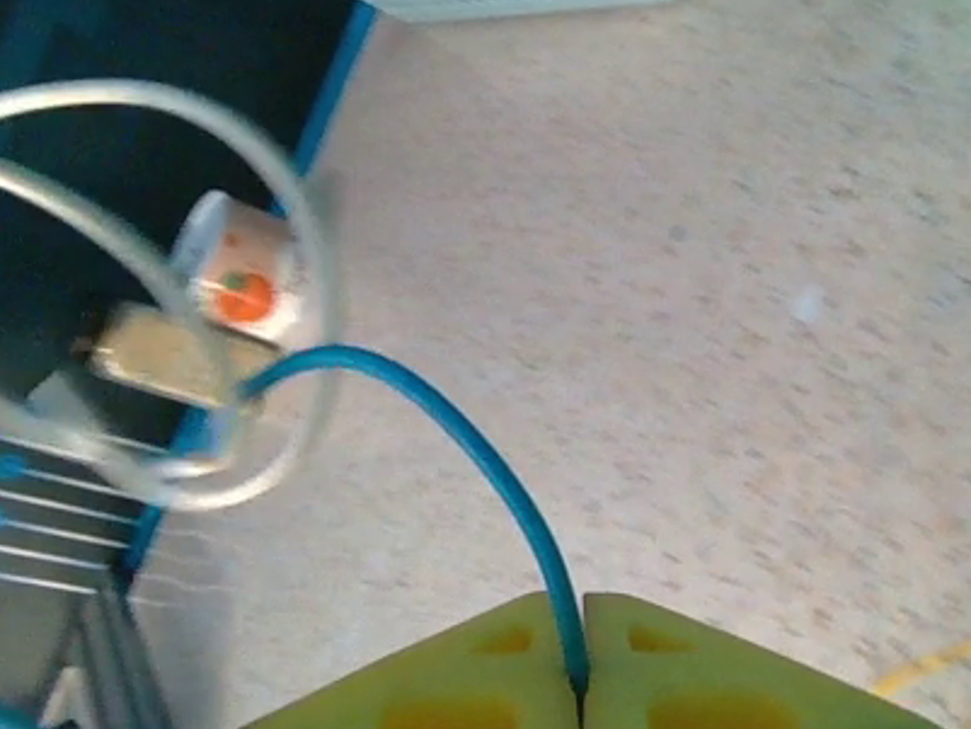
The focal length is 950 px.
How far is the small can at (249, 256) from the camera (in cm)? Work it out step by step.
Real size ~ 6.6 cm
Endpoints: (221, 322), (268, 213)
Apparent size = sqrt((268 - 221)**2 + (322 - 213)**2) = 119 px
Distance from the camera = focal length * real size / apparent size = 950 * 6.6 / 119 = 52.7 cm
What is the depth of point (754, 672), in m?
0.074
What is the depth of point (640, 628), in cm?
8.2
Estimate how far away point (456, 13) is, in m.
0.492
